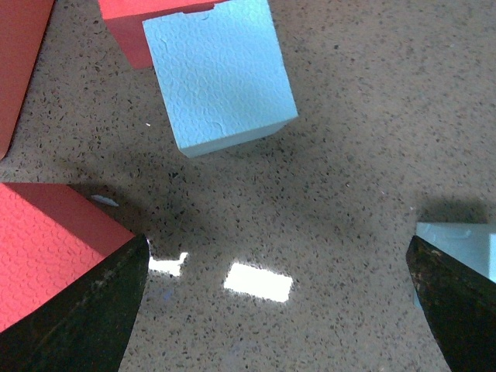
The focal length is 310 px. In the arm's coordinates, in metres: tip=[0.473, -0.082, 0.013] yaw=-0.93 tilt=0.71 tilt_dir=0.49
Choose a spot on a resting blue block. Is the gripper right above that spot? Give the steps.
Resting blue block: at (218, 57)
Where the gripper would land: (240, 245)
Offset right in the picture ≈ -0.022 m
Offset up in the picture ≈ 0.081 m
Picture right, in the arm's axes = (cos(yaw), sin(yaw)) = (cos(-0.93), sin(-0.93)) = (0.598, -0.802)
Picture up, in the arm's axes = (-sin(yaw), cos(yaw)) = (0.802, 0.598)
Move = offset right * picture right + offset up * picture up = -0.022 * (0.598, -0.802) + 0.081 * (0.802, 0.598) = (0.052, 0.066) m
New position = tip + move = (0.473, -0.082) + (0.052, 0.066) = (0.525, -0.016) m
Length of the move = sqrt(0.052^2 + 0.066^2) = 0.084 m
Lined up (within 0.02 m)? 0.084 >= 0.02, so no
